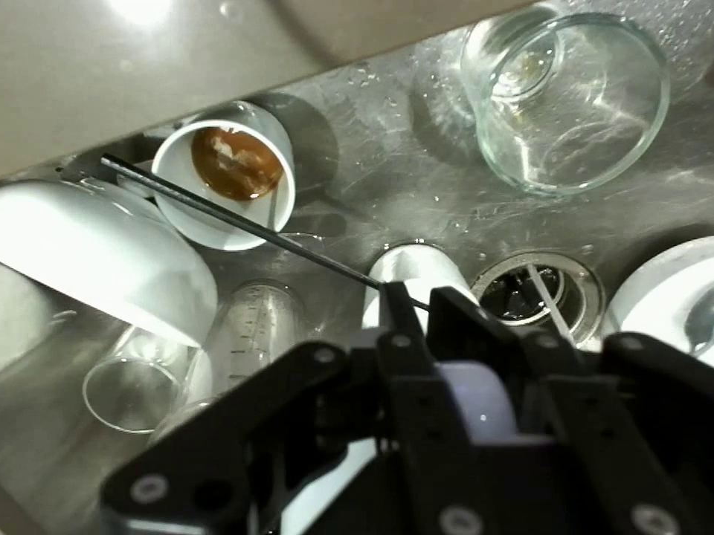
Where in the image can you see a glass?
(579, 111)

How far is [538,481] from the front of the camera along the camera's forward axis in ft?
0.295

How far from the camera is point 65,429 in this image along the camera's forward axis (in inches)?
16.11

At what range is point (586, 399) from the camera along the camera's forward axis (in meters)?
0.102

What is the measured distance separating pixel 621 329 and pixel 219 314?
298 millimetres

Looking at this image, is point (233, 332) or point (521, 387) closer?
point (521, 387)

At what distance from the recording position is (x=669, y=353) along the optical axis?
0.125 m

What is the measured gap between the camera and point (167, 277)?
0.315 m

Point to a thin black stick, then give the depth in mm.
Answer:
(251,226), 345 mm

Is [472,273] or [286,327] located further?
[472,273]

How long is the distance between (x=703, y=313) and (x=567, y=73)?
21.1 centimetres

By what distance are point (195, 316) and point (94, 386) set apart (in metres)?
0.135

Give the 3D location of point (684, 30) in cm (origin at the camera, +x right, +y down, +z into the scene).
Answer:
(20.6, -15.0, 35.7)

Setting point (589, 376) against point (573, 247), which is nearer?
point (589, 376)

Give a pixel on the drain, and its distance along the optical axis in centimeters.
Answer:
(523, 293), 48.4 centimeters

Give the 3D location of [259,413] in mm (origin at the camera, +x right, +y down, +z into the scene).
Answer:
(-18, 27, 101)

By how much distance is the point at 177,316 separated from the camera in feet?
1.051

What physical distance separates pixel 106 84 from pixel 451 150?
10.40 inches

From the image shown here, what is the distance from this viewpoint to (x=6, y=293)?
38.3 cm

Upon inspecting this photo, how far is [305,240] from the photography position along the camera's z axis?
436mm
